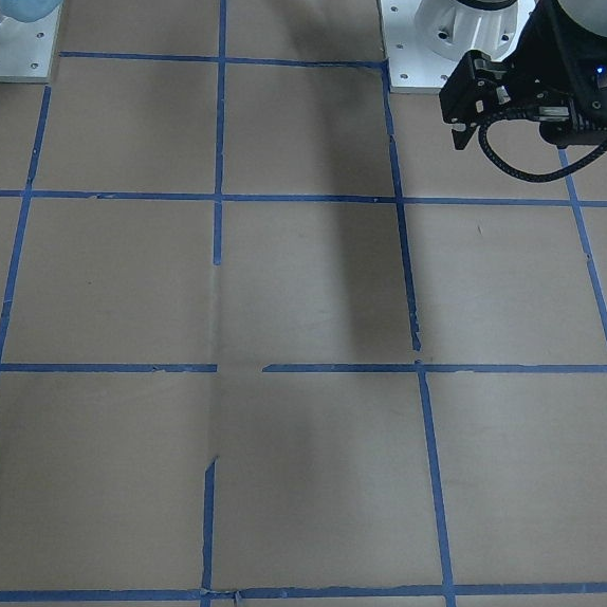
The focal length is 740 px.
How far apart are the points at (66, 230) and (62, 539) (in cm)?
37.6
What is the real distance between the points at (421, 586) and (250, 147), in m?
0.582
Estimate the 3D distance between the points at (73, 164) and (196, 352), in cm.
32.1
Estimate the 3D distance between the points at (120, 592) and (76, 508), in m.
0.097
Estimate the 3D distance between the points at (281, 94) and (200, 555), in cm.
62.9
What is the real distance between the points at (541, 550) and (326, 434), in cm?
25.3
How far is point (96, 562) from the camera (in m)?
0.744
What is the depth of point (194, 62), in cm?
108.7
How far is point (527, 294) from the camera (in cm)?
92.2
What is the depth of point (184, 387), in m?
0.840
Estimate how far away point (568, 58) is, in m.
0.497
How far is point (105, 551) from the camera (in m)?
0.747
